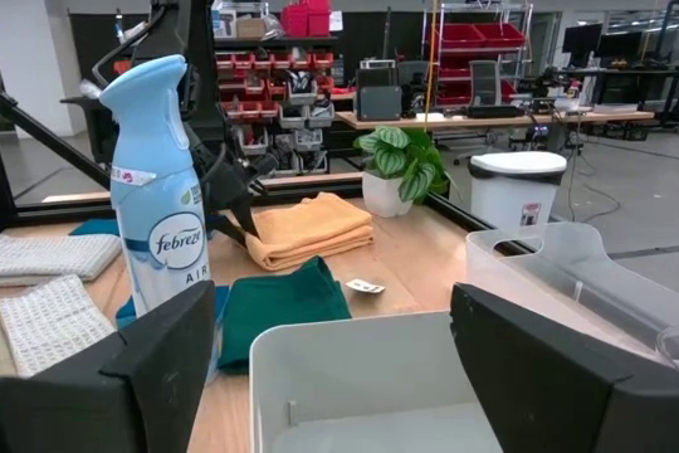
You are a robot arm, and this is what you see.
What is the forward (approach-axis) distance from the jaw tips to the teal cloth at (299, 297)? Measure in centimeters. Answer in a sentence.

The teal cloth at (299, 297) lies ahead of the gripper tips, along the gripper axis, by 27.1 cm.

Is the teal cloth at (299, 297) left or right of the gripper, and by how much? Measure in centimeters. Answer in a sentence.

The arm's lateral step to align the jaws with the teal cloth at (299, 297) is 0.7 cm left.

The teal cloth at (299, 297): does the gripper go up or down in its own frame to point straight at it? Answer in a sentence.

In the end effector's frame, pointing straight at the teal cloth at (299, 297) requires the gripper to move down.

